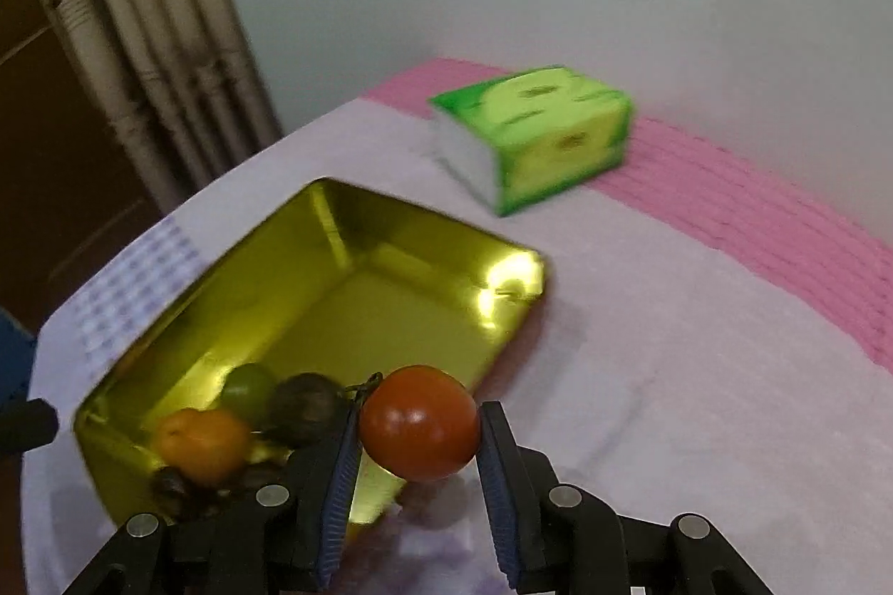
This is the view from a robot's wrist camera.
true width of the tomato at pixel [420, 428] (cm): 3.1
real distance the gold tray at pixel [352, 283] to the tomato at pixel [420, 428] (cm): 19.2
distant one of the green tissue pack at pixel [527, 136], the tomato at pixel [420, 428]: green tissue pack
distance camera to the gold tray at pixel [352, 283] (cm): 28.6
